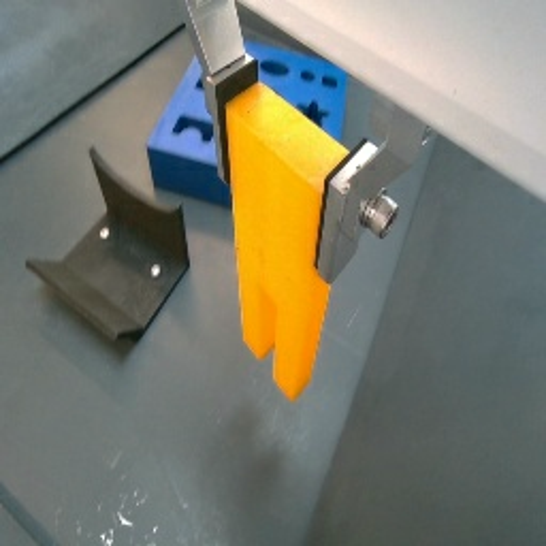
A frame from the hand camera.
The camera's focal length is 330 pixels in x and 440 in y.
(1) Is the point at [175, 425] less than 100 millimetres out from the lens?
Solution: no
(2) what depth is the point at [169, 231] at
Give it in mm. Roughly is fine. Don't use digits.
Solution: three hundred fifty-two millimetres
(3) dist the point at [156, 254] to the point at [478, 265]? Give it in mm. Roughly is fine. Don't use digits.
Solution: three hundred thirty-two millimetres
